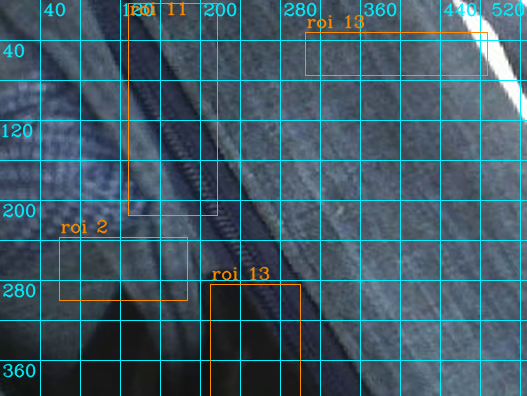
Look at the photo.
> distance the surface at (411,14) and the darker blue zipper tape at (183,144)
roughly 3.0 cm
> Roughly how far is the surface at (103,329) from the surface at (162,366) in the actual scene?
roughly 1.1 cm
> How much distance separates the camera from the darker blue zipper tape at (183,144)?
roughly 9.8 cm
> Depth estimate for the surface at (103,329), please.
roughly 10.2 cm
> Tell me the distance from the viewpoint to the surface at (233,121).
roughly 9.7 cm
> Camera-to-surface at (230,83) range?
roughly 9.7 cm
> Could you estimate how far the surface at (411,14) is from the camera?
roughly 9.7 cm
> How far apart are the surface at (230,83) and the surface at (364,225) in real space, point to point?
roughly 2.3 cm
